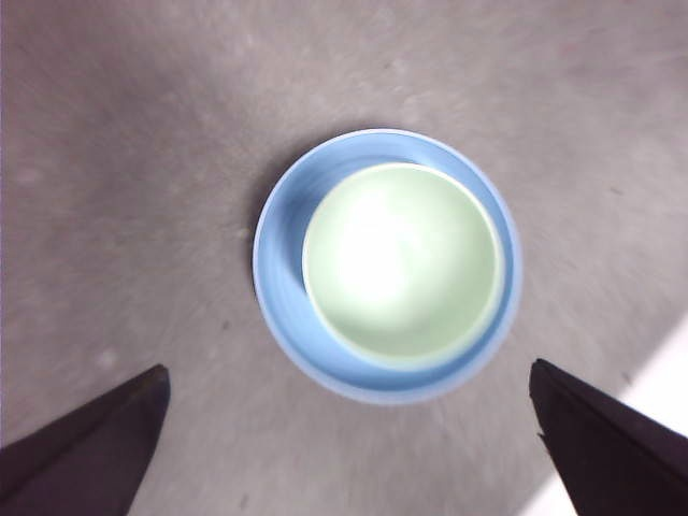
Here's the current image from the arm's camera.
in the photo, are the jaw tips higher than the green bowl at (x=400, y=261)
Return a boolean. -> false
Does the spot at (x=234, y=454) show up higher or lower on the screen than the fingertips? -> lower
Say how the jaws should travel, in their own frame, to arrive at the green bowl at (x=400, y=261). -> right 0.036 m / down 0.063 m / forward 0.246 m
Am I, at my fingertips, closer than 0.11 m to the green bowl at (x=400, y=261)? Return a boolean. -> false
